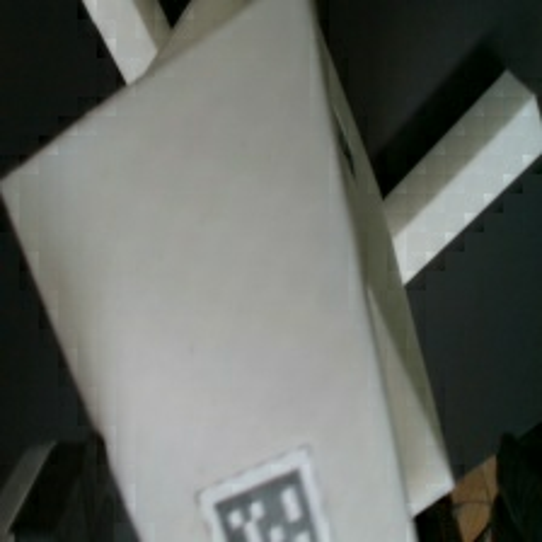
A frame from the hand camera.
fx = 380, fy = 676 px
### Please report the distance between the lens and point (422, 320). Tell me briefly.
Roughly 0.278 meters from the viewpoint.

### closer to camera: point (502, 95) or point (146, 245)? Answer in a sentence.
Point (146, 245) is nearer.

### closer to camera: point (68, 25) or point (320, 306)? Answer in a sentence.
Point (320, 306) sits closer.

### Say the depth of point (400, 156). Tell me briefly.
About 0.242 meters.

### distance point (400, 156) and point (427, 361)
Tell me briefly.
~0.099 meters

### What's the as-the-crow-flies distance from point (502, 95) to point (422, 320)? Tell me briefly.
Looks like 0.099 meters.

